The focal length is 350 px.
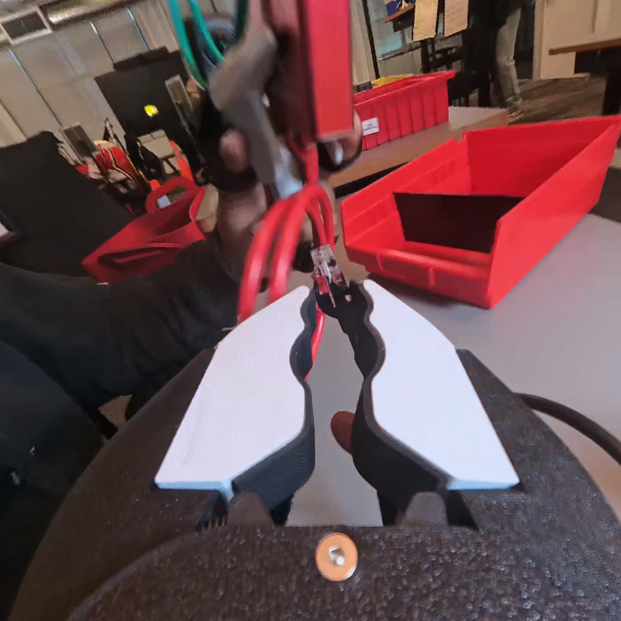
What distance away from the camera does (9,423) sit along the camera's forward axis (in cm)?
26.4

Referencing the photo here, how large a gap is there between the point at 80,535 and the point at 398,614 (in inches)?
1.97

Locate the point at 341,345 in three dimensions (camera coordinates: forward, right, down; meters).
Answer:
(0.380, 0.037, 0.038)

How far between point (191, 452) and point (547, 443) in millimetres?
71

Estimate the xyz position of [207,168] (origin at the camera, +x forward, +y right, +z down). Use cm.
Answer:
(21.9, -6.1, -8.7)

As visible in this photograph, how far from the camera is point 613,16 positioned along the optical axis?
11.637ft

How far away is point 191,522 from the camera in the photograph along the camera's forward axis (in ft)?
0.193

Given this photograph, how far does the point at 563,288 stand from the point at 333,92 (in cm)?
32.2

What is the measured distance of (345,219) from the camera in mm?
448

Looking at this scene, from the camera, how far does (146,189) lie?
14.397 feet

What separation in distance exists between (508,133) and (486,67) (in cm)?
337.7

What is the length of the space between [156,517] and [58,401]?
0.316 meters

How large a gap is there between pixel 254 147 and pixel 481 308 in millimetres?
272

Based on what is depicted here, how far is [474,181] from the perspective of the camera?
558mm

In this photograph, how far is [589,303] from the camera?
1.013 feet

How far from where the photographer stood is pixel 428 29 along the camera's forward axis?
8.230 feet

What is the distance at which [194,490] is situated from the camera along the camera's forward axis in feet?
0.209

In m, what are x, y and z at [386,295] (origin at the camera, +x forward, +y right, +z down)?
(0.117, 0.026, -0.005)
